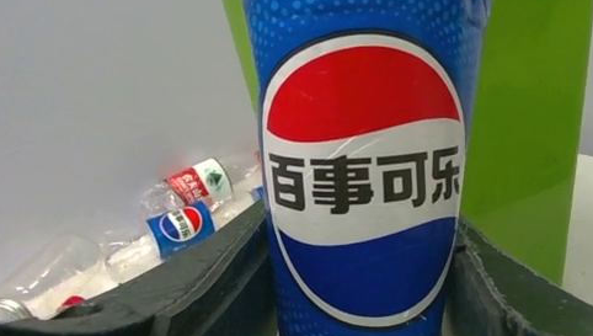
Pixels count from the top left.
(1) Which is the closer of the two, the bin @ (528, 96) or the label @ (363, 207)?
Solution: The label
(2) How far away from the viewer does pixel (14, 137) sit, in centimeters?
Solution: 68.3 cm
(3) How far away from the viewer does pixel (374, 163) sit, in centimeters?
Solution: 9.2 cm
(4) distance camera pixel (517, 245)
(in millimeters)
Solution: 475 mm
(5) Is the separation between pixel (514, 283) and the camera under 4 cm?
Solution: Nope
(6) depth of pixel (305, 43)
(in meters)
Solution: 0.089 m
